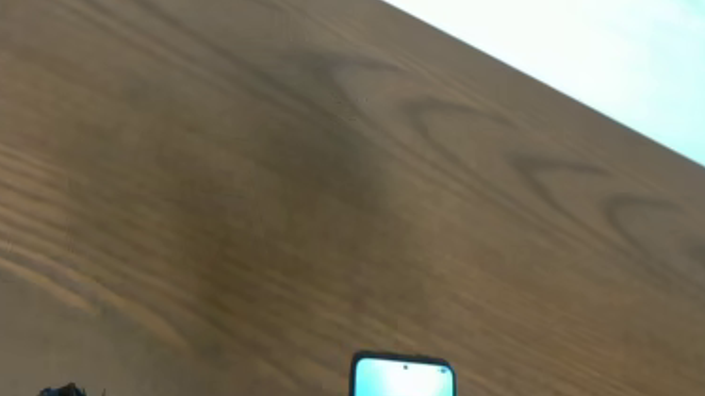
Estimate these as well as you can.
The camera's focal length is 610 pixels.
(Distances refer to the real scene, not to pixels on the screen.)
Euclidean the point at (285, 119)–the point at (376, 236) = 11.5 cm
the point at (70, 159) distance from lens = 41.4 cm
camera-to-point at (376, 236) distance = 46.3 cm
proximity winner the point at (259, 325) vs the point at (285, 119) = The point at (259, 325)
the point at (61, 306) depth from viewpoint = 37.3 cm
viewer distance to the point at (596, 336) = 48.9 cm
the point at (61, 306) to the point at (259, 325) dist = 12.1 cm
